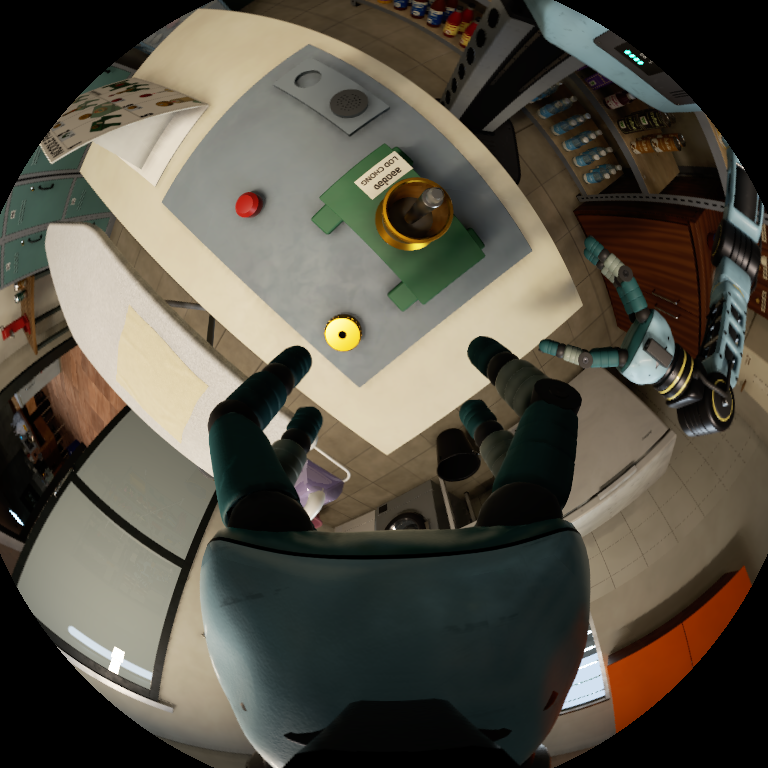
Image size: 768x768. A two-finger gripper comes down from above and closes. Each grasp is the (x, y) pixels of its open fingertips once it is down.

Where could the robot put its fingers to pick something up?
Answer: [[246, 224], [258, 188]]

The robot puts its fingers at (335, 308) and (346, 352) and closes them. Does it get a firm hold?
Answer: Yes

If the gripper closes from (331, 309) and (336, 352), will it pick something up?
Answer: Yes

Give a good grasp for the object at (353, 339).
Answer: [[321, 321], [366, 339]]

